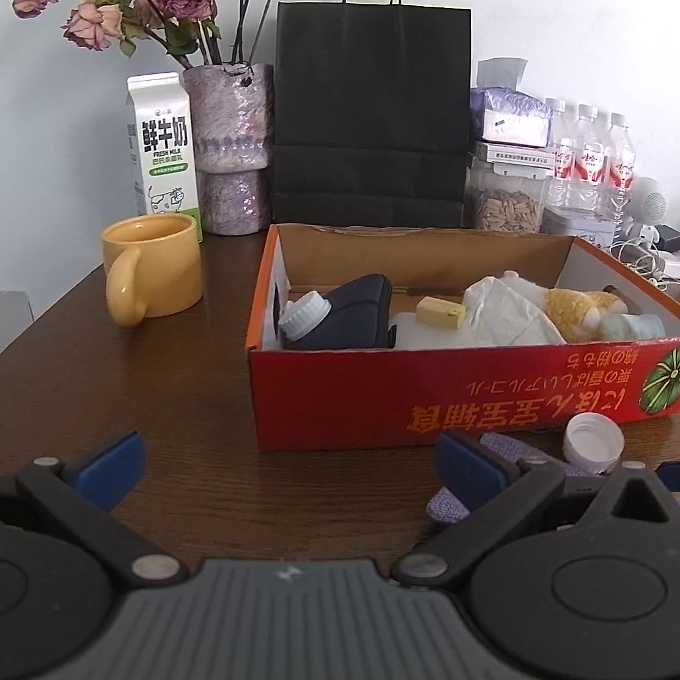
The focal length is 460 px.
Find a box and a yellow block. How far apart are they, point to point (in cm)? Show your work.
Box: at (159, 113), depth: about 51.1 cm
Yellow block: at (434, 312), depth: about 30.3 cm
Difference in the image plane: about 36.4 cm
Depth difference = 51.1 - 30.3 = 20.8 cm
Distance = sqrt(difference in the image plane^2 + depth difference^2) = sqrt(36.4^2 + 20.8^2) = 41.9 cm
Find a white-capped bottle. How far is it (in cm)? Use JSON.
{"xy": [591, 148], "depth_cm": 56.6}
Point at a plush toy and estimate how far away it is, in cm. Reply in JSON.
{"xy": [576, 314], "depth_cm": 29.3}
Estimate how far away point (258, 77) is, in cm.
53.7
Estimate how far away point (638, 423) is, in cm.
25.9
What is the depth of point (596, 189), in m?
0.584
